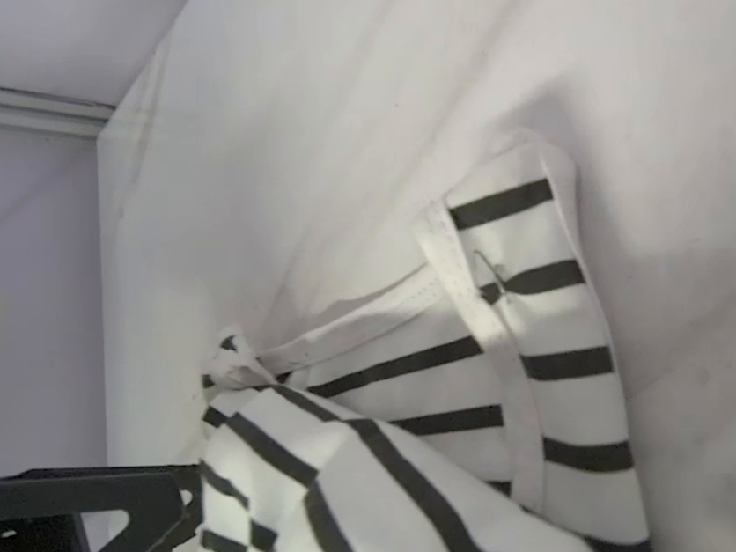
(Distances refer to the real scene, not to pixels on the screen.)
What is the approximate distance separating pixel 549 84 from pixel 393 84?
71 millimetres

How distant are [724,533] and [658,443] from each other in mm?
19

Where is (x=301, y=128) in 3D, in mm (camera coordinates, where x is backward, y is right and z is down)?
(-258, -24, -56)

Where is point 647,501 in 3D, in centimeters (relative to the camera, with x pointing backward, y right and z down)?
(-11.1, 5.6, 4.3)

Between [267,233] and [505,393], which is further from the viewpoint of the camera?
[267,233]

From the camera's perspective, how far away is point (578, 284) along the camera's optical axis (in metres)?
0.119

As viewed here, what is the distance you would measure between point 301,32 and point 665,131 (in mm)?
183

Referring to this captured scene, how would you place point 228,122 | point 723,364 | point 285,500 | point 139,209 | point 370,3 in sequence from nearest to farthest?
point 723,364 → point 285,500 → point 370,3 → point 228,122 → point 139,209

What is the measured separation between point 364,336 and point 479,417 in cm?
6.5

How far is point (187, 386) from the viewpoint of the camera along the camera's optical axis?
1.365 feet

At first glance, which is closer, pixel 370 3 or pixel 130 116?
pixel 370 3

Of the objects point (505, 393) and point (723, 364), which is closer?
point (723, 364)

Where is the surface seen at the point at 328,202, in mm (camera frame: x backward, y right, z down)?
(-236, -12, -26)

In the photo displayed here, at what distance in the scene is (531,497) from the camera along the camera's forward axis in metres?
0.130

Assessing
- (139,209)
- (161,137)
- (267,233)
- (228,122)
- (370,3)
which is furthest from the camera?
(139,209)

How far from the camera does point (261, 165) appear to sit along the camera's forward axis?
298 millimetres

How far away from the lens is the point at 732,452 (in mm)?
95

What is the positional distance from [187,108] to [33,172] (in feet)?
1.227

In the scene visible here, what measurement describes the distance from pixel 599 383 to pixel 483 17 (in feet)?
0.312

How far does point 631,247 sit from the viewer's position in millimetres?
114

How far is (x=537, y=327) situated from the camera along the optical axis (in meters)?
0.127

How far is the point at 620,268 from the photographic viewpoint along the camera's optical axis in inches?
4.58

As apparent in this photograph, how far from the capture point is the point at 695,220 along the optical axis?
100mm
